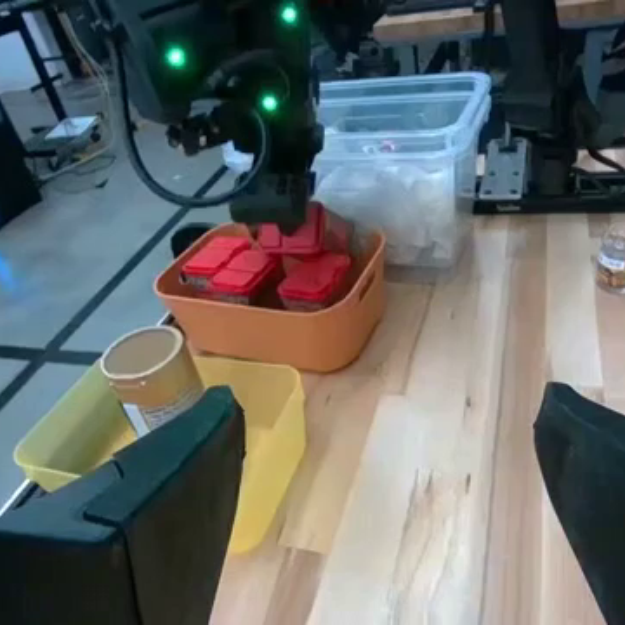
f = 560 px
Input: How much farther forward along the gripper's axis is the yellow tray @ <82, 431> than the fingertips? Answer in a sentence.
Output: The yellow tray @ <82, 431> lies ahead of the gripper tips, along the gripper axis, by 0.302 m.
Input: Quick sanity check: is the tan cylinder @ <148, 367> closer than 0.2 m to the end effector tips?
Output: No.
Input: How far in the gripper's pointing direction does the orange tray @ <315, 341> lie beyond the fingertips? Answer in a sentence.
Output: The fingertips would draw level with the orange tray @ <315, 341> after a forward move of 0.370 m.
Input: Determine the vertical component, in the gripper camera image, of the yellow tray @ <82, 431>'s offset from the gripper's pointing line. Answer in a sentence.
Output: The TCP, moving up or down in the tool frame to center on the yellow tray @ <82, 431>, needs to go 0.188 m down.
Input: How far is the orange tray @ <315, 341> displaced sideways from the gripper fingers? Answer in a sentence.
Output: The lateral move that lines the hand up with the orange tray @ <315, 341> is 0.031 m left.
